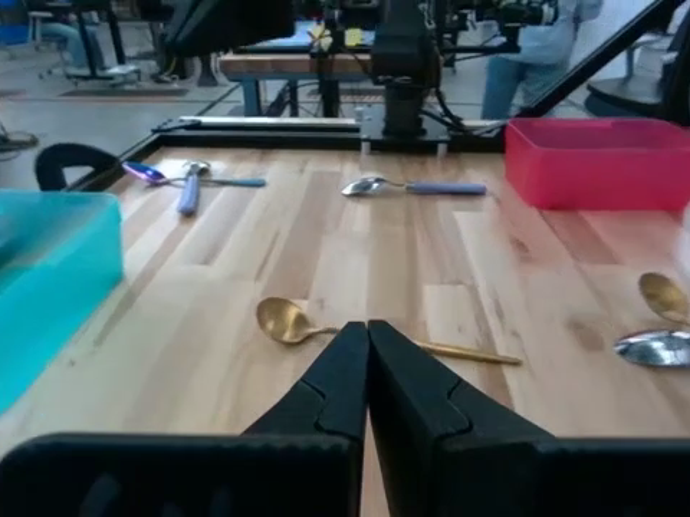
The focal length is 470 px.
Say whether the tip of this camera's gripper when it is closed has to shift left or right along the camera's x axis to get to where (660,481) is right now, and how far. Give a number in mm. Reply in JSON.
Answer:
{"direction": "right", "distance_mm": 19}

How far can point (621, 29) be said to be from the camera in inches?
23.36

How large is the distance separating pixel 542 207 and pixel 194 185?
1.282ft

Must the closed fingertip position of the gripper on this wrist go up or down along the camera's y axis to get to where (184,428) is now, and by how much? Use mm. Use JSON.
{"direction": "down", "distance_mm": 74}

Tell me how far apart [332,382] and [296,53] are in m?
1.783

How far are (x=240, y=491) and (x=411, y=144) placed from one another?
663mm

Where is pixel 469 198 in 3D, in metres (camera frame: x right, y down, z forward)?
(0.140, -0.067, 0.532)

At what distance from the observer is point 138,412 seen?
260mm

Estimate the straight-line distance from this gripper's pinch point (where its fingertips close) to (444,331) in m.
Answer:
0.229

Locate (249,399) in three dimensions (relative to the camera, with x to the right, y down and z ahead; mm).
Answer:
(-56, 83, 270)

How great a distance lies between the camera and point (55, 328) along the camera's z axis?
29.6cm

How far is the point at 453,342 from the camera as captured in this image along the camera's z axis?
0.318 m

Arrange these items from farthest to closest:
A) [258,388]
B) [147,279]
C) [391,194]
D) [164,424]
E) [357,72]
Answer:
[357,72] > [391,194] > [147,279] > [258,388] > [164,424]

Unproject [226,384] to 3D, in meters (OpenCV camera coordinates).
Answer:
(-0.073, 0.077, 0.282)

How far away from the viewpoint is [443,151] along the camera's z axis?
25.96 inches

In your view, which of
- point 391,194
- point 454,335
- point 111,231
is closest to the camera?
point 454,335

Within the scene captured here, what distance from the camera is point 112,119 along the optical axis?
13.061ft

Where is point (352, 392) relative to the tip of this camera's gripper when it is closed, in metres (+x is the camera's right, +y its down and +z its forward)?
(-0.005, 0.000, -0.040)

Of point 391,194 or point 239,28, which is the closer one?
point 239,28

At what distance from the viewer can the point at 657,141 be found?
53.6 centimetres

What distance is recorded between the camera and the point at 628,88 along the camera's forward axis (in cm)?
237.5

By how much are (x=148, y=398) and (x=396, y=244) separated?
0.252 m

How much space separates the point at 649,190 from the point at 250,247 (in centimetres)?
40.8

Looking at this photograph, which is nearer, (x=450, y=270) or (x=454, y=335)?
(x=454, y=335)

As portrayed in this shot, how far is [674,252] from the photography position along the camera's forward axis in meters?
0.426

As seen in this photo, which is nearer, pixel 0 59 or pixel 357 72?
pixel 357 72

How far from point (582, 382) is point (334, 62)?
5.102 feet
